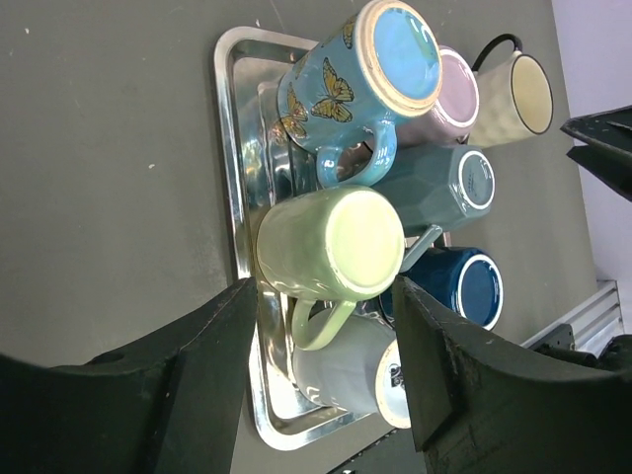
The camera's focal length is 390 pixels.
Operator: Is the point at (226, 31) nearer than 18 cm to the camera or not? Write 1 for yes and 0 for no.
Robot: 0
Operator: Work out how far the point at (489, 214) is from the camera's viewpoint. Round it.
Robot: Roughly 51 cm from the viewpoint.
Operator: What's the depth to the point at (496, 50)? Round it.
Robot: I'd estimate 50 cm.
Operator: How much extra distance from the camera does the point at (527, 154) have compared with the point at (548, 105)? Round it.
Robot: Approximately 13 cm.
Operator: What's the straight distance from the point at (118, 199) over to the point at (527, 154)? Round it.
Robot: About 56 cm.
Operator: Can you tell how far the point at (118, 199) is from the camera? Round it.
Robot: The camera is 26 cm from the point at (118, 199).
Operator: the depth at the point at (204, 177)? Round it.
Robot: Estimated at 30 cm.
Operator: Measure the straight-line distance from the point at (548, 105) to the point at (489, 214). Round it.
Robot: Close to 15 cm.
